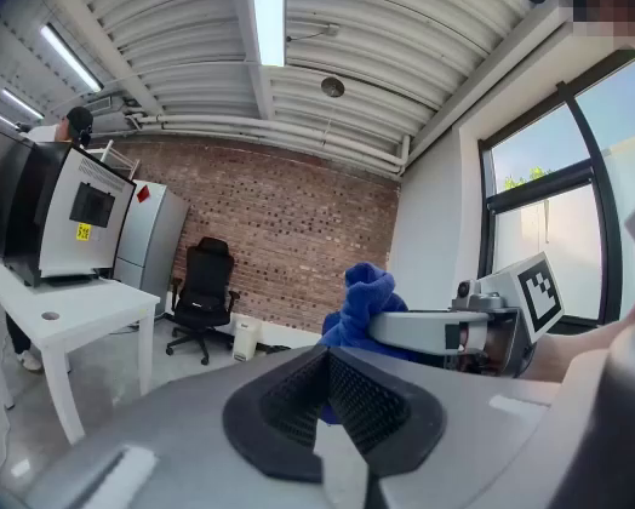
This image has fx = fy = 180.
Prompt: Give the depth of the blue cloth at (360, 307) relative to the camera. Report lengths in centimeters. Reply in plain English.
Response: In camera coordinates, the blue cloth at (360, 307) has a depth of 13.4 centimeters.

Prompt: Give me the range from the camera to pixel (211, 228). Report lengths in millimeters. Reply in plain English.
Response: Pixel (211, 228) is at a depth of 2098 millimeters.

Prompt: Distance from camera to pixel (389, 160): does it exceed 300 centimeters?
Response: Nope

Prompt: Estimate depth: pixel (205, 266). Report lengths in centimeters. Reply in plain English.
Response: Pixel (205, 266) lies at roughly 182.4 centimeters from the camera.

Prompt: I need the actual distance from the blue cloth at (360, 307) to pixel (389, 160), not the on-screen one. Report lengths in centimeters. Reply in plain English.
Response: Between the blue cloth at (360, 307) and pixel (389, 160), the distance is 222.9 centimeters.

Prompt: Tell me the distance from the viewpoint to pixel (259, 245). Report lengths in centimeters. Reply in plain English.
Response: Pixel (259, 245) is at a depth of 213.2 centimeters.

